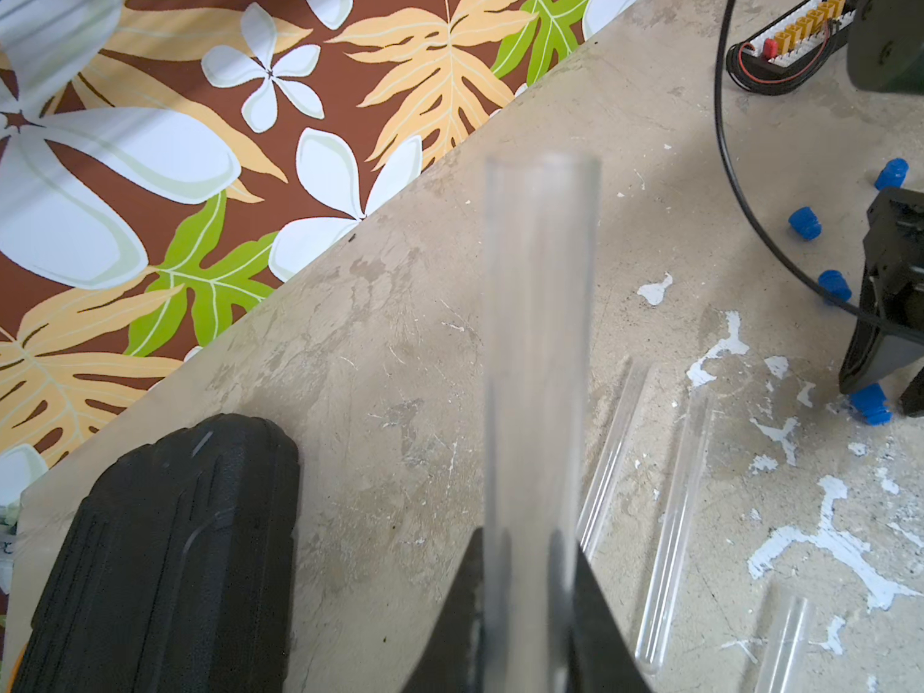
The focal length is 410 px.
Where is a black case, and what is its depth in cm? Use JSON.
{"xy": [166, 597], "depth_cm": 23.7}
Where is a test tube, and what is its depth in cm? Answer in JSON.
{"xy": [526, 574], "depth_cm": 7.6}
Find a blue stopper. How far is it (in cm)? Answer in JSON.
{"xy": [894, 167], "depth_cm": 30.6}
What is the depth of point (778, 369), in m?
0.27
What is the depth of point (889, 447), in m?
0.23
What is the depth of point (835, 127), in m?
0.36
